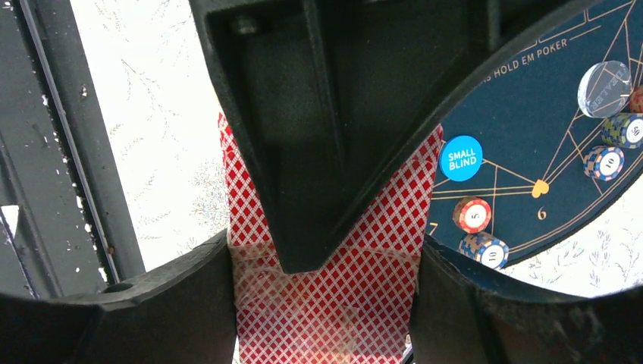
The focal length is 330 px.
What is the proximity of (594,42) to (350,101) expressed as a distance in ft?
1.416

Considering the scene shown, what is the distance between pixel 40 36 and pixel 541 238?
0.558 metres

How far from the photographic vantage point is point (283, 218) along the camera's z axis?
3.67 inches

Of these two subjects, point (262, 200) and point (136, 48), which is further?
point (136, 48)

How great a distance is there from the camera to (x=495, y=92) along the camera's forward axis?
0.351 meters

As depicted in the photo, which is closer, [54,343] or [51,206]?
[54,343]

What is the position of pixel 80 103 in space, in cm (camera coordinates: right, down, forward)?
(-20.9, -7.1, 27.8)

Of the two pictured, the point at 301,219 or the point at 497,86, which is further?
the point at 497,86

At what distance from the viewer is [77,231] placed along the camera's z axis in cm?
30.0

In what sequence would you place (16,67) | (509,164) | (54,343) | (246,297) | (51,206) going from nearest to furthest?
(54,343)
(246,297)
(16,67)
(51,206)
(509,164)

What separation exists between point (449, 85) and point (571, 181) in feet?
1.405

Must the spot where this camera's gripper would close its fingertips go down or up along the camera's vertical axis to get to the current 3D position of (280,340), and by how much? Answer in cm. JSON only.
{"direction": "down", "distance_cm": 4.2}

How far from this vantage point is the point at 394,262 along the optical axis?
0.380 ft

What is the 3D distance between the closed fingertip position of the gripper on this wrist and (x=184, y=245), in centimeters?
22.8

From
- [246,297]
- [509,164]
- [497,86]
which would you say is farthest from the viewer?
[509,164]

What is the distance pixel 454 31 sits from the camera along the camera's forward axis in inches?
2.85

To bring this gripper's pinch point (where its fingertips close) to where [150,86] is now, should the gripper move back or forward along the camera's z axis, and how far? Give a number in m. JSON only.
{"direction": "forward", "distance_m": 0.136}

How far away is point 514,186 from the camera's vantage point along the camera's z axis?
0.385 meters

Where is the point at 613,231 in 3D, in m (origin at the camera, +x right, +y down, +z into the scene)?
(0.393, 0.063, 0.442)

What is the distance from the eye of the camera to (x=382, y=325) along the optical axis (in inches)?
4.88

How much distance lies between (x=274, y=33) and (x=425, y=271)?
78 mm

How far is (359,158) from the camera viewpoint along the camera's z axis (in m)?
0.086

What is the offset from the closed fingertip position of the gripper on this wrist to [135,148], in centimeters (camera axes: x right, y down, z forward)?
(-17.1, -5.2, 14.6)

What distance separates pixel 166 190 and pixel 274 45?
0.277m

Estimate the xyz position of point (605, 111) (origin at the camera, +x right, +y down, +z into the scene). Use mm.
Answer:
(331, -87, 382)

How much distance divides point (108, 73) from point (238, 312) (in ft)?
0.850

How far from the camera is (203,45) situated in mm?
66
